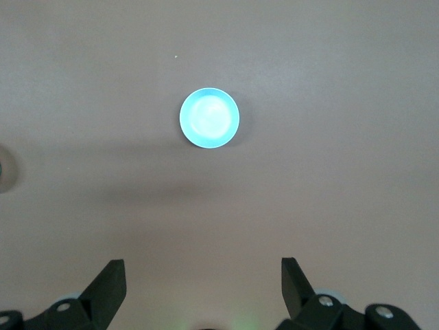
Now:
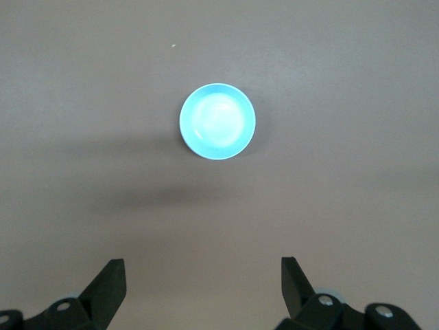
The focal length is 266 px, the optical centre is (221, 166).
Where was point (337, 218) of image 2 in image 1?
[307, 199]
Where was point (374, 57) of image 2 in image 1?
[336, 69]
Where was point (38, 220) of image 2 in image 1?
[61, 197]
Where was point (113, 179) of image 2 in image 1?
[124, 164]
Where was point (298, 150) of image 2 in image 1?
[275, 143]
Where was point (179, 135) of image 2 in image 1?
[179, 129]
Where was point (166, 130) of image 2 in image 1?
[168, 125]
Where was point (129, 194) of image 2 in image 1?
[137, 177]
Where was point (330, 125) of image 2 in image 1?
[301, 123]
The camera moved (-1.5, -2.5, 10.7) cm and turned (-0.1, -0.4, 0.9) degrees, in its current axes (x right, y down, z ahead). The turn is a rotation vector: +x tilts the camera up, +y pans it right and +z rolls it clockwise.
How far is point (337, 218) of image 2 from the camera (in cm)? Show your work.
In image 1: (307, 199)
Lens distortion: small
Without the rotation = (307, 199) rotated by (0.1, 0.4, -0.9) degrees = (310, 197)
Shift in x = 310 − 337 = -27 px
Pixels from centre = 310 − 221 = 89 px
Depth = (focal length × move right − pixels from centre × move ahead) ÷ shift = (266 × (-1.5) − 89 × 10.7) ÷ (-27) = (-399 − 952.3) ÷ (-27) = -1351.3 ÷ (-27) = 50.0 cm
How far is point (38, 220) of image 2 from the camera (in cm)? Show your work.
In image 1: (61, 197)
Lens distortion: small
Without the rotation = (61, 197) rotated by (0.1, 0.4, -0.9) degrees = (64, 199)
Shift in x = 64 − 38 = 26 px
Pixels from centre = 64 − 221 = -157 px
Depth = (focal length × move right − pixels from centre × move ahead) ÷ shift = (266 × (-1.5) − (-157) × 10.7) ÷ 26 = (-399 − (-1679.9)) ÷ 26 = 1280.9 ÷ 26 = 49.3 cm
